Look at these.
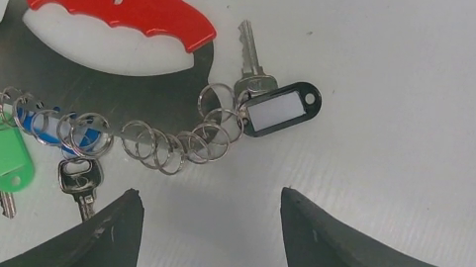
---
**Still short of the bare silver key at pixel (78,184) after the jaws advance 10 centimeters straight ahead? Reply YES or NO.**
NO.

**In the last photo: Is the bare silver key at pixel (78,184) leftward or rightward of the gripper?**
Left.

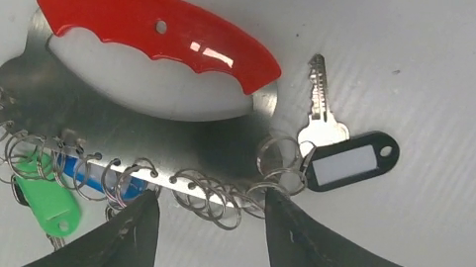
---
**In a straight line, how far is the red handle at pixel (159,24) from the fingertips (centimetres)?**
Approximately 8.6 centimeters.

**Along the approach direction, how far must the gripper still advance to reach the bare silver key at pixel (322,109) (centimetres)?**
Approximately 5.2 centimeters.

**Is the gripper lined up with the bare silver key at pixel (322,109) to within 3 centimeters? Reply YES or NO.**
NO.

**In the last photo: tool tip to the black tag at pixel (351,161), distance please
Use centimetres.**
Approximately 8.0 centimeters.

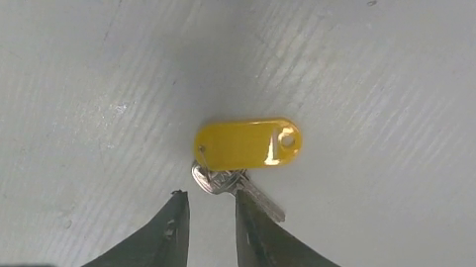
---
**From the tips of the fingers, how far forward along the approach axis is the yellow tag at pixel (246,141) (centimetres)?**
Approximately 3.1 centimeters.

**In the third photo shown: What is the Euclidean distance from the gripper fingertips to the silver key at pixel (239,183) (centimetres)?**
Approximately 3.6 centimeters.

